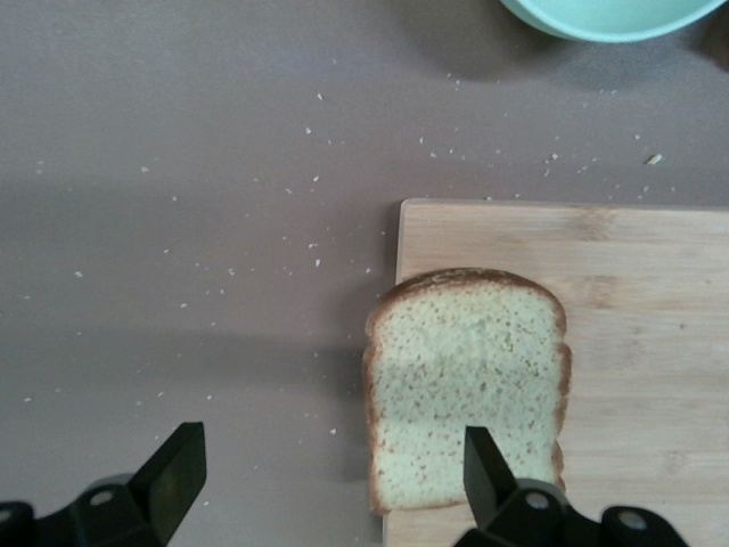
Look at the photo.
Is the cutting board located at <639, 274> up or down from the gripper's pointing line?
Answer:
Up.
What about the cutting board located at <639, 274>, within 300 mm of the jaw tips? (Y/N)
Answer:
Y.
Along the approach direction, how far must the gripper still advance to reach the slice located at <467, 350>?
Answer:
62 mm.
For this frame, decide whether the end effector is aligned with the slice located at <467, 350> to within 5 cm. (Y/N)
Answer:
N.
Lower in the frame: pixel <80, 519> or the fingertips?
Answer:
Pixel <80, 519>.
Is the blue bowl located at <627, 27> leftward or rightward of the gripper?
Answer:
Right.
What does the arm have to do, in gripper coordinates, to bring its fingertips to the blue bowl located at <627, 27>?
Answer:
Right: 110 mm, then up: 153 mm, then forward: 19 mm.
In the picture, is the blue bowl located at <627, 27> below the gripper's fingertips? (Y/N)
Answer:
N.
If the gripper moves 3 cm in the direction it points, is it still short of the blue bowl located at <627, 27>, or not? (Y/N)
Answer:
N.
